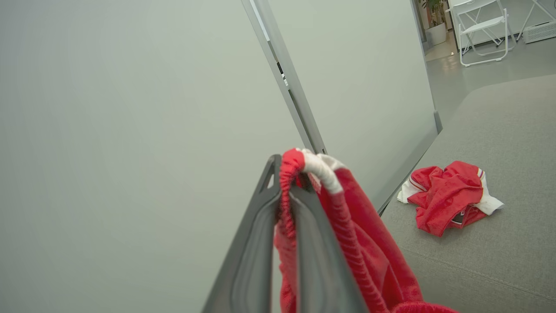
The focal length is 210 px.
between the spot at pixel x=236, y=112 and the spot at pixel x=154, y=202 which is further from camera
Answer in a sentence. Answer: Seen from the camera, of the spot at pixel x=236, y=112 and the spot at pixel x=154, y=202 the further one is the spot at pixel x=236, y=112.
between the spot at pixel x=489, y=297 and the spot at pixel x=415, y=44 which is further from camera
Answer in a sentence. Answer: Seen from the camera, of the spot at pixel x=489, y=297 and the spot at pixel x=415, y=44 the further one is the spot at pixel x=415, y=44.
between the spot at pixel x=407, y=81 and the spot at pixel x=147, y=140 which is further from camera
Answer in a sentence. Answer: Seen from the camera, of the spot at pixel x=407, y=81 and the spot at pixel x=147, y=140 the further one is the spot at pixel x=407, y=81.
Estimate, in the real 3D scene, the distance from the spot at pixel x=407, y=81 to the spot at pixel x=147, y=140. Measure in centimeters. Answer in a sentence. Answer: The straight-line distance between the spot at pixel x=407, y=81 and the spot at pixel x=147, y=140 is 113.2 cm.
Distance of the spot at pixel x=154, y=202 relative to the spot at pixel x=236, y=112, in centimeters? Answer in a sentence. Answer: Taking depth into account, the spot at pixel x=236, y=112 and the spot at pixel x=154, y=202 are 31.7 cm apart.
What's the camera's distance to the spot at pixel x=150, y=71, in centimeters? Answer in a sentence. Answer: The spot at pixel x=150, y=71 is at a depth of 47.7 cm.
